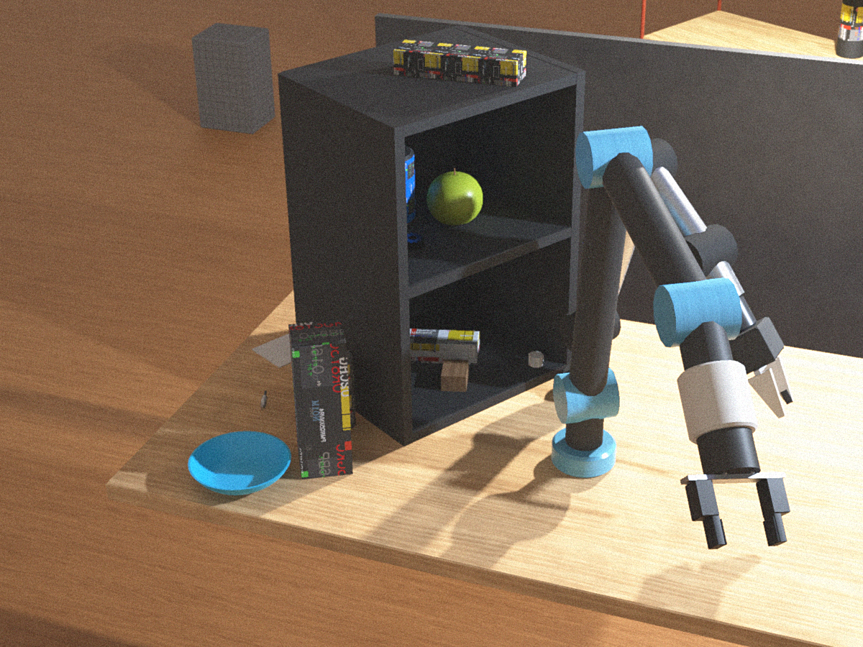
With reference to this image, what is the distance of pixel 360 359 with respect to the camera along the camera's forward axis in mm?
2090

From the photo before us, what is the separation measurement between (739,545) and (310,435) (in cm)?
59.8

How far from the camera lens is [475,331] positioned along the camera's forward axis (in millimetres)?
2255

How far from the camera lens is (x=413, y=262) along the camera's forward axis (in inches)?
79.61

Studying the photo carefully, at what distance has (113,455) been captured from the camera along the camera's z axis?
3.254 m

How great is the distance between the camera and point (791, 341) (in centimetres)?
268.8

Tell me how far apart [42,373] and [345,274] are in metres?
1.764

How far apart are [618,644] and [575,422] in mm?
867

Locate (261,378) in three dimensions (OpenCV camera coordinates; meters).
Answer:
(-0.269, 0.087, 2.243)

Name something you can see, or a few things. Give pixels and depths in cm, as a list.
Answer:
- bowl (239, 462): 203.5 cm
- block (454, 375): 215.9 cm

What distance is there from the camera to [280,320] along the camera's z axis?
7.893 ft

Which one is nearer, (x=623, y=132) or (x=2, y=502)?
(x=623, y=132)

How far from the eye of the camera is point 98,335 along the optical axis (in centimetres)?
373.9

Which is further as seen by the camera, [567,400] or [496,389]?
[496,389]

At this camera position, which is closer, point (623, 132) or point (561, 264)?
point (623, 132)

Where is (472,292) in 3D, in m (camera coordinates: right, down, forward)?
(0.068, -0.051, 2.379)

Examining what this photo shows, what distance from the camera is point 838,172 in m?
2.501

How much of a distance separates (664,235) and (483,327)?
2.506 ft
